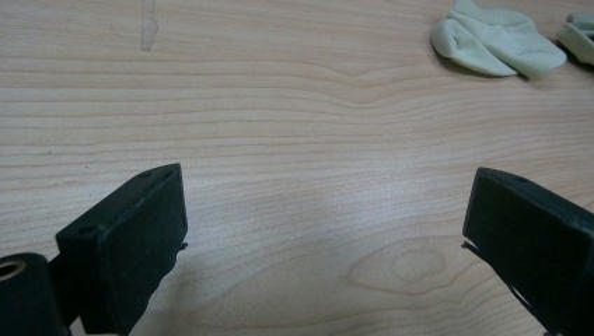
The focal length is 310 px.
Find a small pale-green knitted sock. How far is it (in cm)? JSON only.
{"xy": [458, 45], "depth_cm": 23.8}
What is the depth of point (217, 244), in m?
0.115
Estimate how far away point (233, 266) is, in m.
0.111
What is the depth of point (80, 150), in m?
0.127
